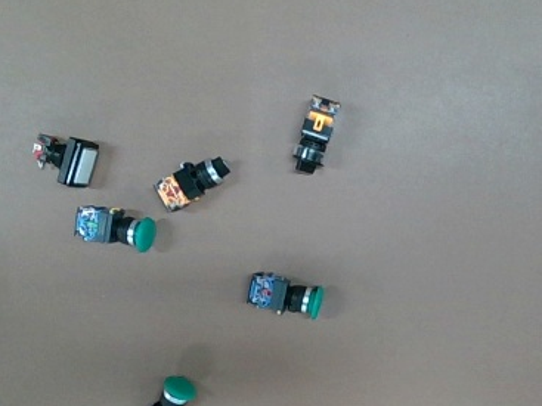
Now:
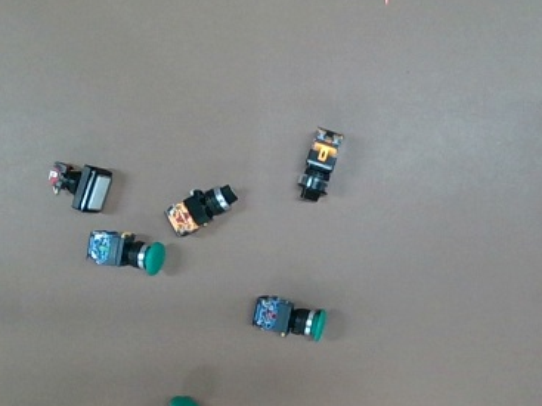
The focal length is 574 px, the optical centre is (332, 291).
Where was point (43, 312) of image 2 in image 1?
[32, 290]
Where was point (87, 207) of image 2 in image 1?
[74, 181]
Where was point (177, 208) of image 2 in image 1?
[167, 182]
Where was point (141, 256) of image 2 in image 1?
[130, 232]
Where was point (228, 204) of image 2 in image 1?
[220, 177]
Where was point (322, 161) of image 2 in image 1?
[318, 131]
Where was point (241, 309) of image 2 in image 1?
[235, 286]
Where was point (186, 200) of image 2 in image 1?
[176, 173]
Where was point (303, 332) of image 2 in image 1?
[299, 310]
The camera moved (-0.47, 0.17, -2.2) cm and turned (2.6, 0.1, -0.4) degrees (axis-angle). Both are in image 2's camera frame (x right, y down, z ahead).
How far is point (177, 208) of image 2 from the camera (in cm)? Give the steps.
Match in image 1: (167, 182)
Lens distortion: small
With the camera's turn undone = (167, 182) rotated by (-2.6, -0.1, 0.4) degrees = (168, 208)
Disparity in x = 168 − 177 = -9 px, too small to triangulate
Depth by eye ≈ 62.5 cm
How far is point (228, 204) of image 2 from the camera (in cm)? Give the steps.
Match in image 1: (220, 177)
Lens distortion: small
With the camera's turn undone = (220, 177) rotated by (-2.6, -0.1, 0.4) degrees = (221, 203)
Disparity in x = 221 − 228 = -7 px, too small to triangulate
Depth by eye ≈ 62.8 cm
